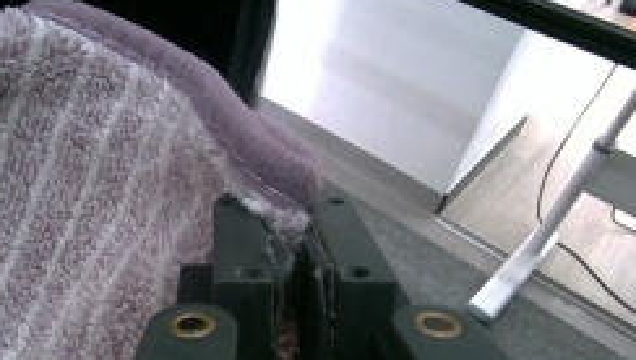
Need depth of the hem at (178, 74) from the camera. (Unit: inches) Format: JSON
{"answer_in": 5.1}

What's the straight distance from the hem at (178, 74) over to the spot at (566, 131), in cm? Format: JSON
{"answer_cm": 248.9}

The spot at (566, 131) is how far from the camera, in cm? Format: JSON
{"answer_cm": 240.6}

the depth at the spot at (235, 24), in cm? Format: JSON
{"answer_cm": 141.5}

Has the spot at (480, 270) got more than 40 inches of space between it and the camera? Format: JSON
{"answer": true}

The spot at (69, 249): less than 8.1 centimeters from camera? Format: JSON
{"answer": false}

